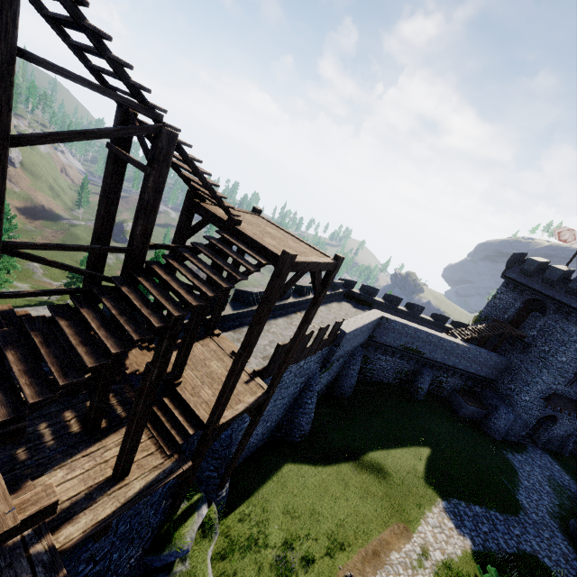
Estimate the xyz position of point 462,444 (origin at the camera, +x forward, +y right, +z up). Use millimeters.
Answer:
(25094, 15174, -13606)

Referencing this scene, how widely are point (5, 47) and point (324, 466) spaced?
2273cm

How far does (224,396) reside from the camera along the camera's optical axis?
8.16 meters

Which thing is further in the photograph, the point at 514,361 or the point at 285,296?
the point at 514,361

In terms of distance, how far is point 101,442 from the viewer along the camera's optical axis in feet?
25.8

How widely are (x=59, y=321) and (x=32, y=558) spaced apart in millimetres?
4623

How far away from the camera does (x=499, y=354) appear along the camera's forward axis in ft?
101

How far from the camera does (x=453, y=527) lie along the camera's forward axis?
55.9 ft

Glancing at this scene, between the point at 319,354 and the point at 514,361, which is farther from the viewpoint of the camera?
the point at 514,361

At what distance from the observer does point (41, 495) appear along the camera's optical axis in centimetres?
367

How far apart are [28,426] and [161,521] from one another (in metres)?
5.51

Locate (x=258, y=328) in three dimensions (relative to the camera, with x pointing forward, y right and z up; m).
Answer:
(7.43, -0.78, -1.03)

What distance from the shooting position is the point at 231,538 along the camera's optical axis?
43.1 ft

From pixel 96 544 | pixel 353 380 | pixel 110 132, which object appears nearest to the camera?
pixel 110 132

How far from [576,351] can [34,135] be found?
37.8 meters

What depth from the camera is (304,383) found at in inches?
770

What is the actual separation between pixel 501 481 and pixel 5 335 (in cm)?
3134

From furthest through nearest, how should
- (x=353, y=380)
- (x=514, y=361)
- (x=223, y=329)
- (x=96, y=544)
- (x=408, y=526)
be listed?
1. (x=514, y=361)
2. (x=353, y=380)
3. (x=408, y=526)
4. (x=223, y=329)
5. (x=96, y=544)

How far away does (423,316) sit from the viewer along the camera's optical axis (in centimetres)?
3131

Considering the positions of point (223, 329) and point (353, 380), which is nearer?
point (223, 329)

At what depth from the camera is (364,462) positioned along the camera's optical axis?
20.3 m

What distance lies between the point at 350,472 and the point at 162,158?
70.4ft

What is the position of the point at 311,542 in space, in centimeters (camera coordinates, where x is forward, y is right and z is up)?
(1420, 113, -1249)
